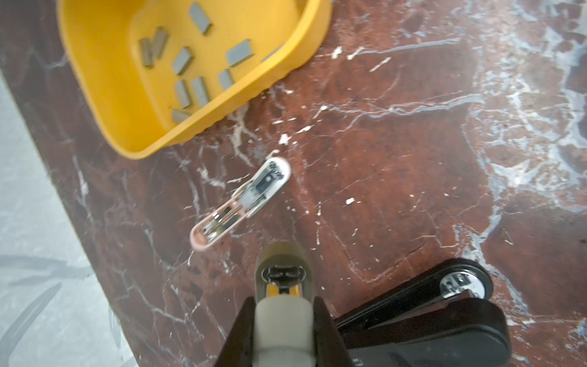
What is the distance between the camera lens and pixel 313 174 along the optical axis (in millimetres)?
214

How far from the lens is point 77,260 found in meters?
0.438

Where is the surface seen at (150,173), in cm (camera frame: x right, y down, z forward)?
(-20.0, -1.3, 30.3)

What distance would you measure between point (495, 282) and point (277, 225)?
0.620ft

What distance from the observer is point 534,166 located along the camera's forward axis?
0.154 meters

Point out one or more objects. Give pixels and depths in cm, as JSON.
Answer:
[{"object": "black stapler", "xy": [433, 328], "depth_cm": 15.0}]

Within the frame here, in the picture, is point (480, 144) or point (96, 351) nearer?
point (480, 144)

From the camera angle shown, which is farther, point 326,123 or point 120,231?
point 120,231

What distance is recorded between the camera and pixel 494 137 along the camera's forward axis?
0.159m

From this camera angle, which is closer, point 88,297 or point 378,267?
point 378,267

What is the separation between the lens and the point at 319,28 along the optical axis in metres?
0.156

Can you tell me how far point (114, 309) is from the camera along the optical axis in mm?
433

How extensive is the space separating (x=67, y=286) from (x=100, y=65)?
42.9 centimetres

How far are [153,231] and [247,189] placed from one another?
20.5cm

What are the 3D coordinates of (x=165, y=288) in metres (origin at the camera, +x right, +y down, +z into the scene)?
(-0.206, 0.158, 0.350)

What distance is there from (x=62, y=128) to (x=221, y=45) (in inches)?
13.94

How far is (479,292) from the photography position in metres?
0.176

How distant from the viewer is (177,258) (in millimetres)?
321
